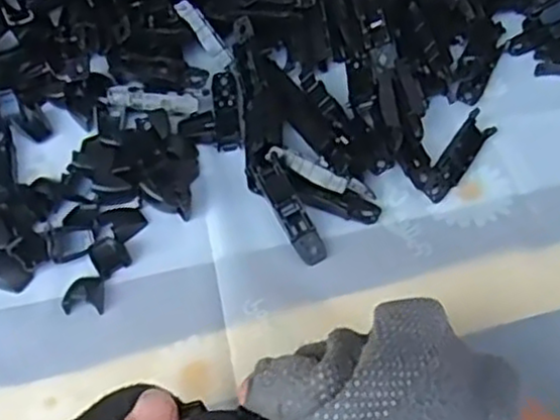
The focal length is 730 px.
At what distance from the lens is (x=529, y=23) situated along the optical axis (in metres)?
0.47

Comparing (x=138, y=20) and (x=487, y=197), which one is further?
(x=138, y=20)

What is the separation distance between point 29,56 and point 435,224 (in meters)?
0.29

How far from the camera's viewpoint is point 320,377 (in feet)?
0.81

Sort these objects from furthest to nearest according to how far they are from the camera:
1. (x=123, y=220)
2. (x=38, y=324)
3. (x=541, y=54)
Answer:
(x=541, y=54), (x=123, y=220), (x=38, y=324)

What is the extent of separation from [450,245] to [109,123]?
22.1 cm

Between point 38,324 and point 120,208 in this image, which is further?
point 120,208

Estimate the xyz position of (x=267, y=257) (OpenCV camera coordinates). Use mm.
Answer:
(-6, 26, 390)

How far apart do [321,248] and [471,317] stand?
86 millimetres

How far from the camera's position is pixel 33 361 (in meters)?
0.36

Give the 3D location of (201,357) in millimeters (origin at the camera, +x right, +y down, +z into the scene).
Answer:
(-39, 73, 361)

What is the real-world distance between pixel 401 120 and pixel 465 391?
198mm

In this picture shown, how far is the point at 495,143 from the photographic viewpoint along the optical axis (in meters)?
0.42

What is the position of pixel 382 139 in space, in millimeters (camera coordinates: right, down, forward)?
(59, -40, 413)

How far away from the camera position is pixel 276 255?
0.39 meters

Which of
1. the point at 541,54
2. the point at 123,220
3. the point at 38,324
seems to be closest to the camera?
the point at 38,324

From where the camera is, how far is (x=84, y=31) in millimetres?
453

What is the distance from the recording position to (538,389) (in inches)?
14.55

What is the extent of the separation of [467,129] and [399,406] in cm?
22.5

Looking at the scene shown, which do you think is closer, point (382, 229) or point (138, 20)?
point (382, 229)

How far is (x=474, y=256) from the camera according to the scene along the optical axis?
1.241ft

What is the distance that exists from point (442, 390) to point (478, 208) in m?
0.17

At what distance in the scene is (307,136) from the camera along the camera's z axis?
410mm
